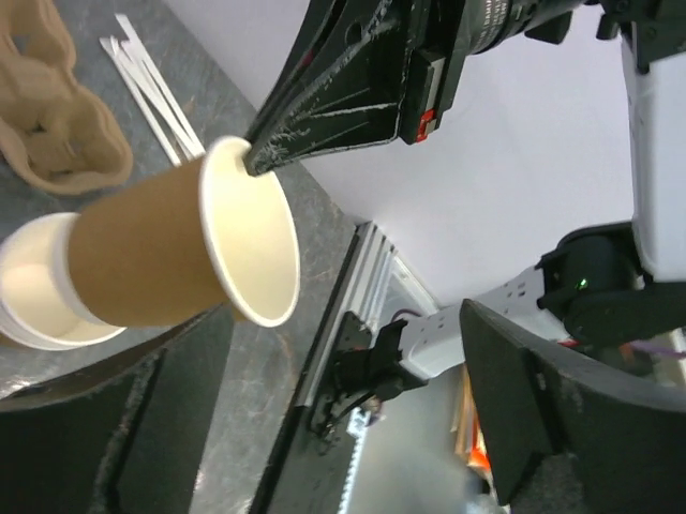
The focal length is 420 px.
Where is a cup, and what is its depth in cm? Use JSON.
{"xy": [198, 236], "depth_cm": 15.5}
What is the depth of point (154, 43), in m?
0.532
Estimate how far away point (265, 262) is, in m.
0.224
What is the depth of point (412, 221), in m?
0.789
